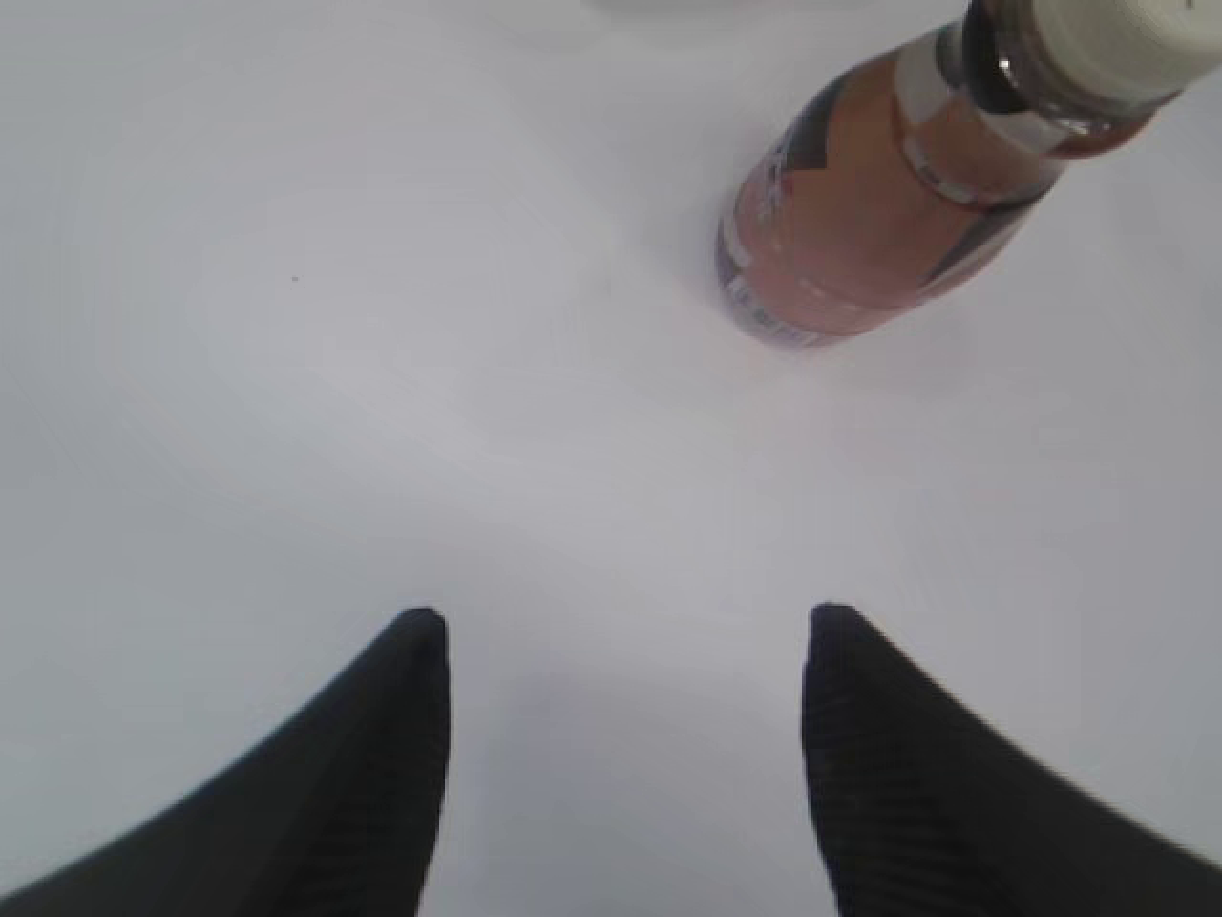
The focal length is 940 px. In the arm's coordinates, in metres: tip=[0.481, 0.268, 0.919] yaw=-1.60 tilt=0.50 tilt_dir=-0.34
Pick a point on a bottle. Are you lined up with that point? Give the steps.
Bottle: pixel (905, 176)
Where the gripper would land: (535, 593)
Offset right in the picture ≈ 0.062 m
Offset up in the picture ≈ 0.088 m
Picture right, in the arm's axes = (cos(yaw), sin(yaw)) = (cos(-1.60), sin(-1.60)) = (-0.029, -1.000)
Picture up, in the arm's axes = (-sin(yaw), cos(yaw)) = (1.000, -0.029)
Move = offset right × picture right + offset up × picture up = 0.062 × (-0.029, -1.000) + 0.088 × (1.000, -0.029) = (0.086, -0.065) m
Goal = tip + move = (0.481, 0.268) + (0.086, -0.065) = (0.567, 0.203) m
Length of the move = √(0.086² + (-0.065)²) = 0.108 m
Lined up (within 0.02 m)? 0.108 ≥ 0.02, so no
